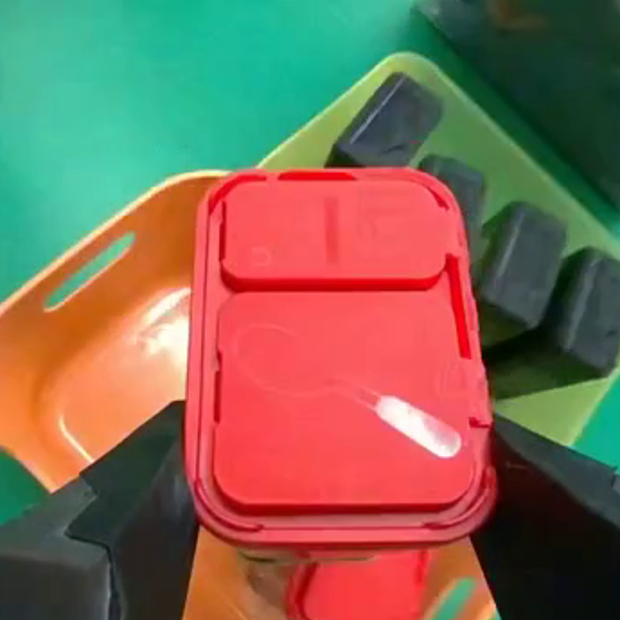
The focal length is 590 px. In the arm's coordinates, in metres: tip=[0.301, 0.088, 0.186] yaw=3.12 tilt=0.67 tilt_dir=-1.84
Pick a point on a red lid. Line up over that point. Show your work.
Red lid: pixel (338, 351)
Going straight down, the gripper lands at: (330, 425)
Offset right in the image ~ -0.005 m
Offset up in the image ~ 0.008 m
Image right, in the arm's axes = (cos(yaw), sin(yaw)) = (cos(3.12), sin(3.12)) = (-1.000, 0.022)
Image up, in the arm's axes = (-sin(yaw), cos(yaw)) = (-0.022, -1.000)
Move = offset right * image right + offset up * image up = -0.005 * (-1.000, 0.022) + 0.008 * (-0.022, -1.000) = (0.005, -0.008) m
New position = tip + move = (0.301, 0.088) + (0.005, -0.008) = (0.306, 0.080) m
Length of the move = sqrt(0.005**2 + (-0.008)**2) = 0.009 m
Lined up before the move (within 0.02 m)? 0.009 < 0.02, so yes
